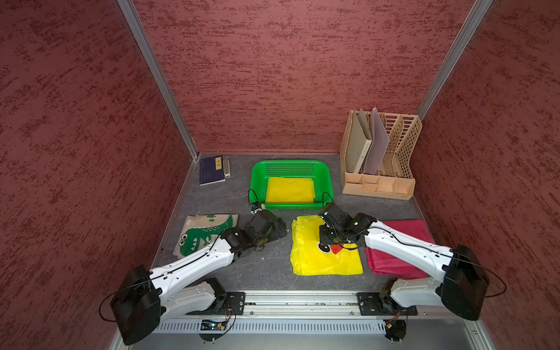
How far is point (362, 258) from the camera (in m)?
0.86
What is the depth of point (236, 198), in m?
1.04
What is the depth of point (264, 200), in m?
1.02
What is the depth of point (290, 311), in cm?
74.4
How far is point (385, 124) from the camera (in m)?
1.00
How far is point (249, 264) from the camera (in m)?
0.84
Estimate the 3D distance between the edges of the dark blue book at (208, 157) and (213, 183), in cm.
17.8
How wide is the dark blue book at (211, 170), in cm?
13.1
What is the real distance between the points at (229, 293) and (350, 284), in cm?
45.3
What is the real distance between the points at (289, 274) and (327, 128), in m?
0.74
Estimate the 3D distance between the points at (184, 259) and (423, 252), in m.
0.54
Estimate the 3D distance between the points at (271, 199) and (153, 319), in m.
0.64
